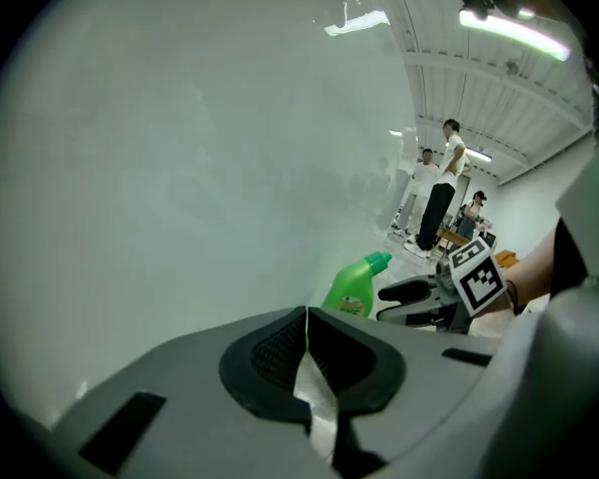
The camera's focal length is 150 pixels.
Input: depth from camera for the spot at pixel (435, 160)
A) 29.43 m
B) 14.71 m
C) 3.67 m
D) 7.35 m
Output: C
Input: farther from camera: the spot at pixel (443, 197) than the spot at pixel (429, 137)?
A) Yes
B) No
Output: B
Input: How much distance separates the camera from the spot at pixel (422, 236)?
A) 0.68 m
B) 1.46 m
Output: B
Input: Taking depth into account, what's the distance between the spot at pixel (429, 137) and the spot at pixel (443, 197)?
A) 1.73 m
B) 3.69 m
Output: B
